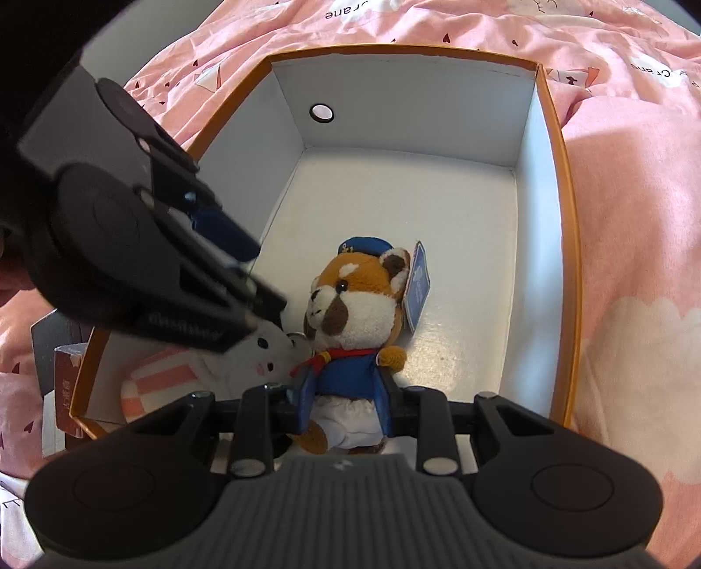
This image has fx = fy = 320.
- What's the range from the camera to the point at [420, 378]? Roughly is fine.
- 21 cm
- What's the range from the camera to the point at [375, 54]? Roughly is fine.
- 19 cm
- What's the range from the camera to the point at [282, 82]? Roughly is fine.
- 23 cm
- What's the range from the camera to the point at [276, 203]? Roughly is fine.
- 29 cm
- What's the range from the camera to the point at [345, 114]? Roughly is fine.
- 26 cm
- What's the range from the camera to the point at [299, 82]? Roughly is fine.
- 23 cm
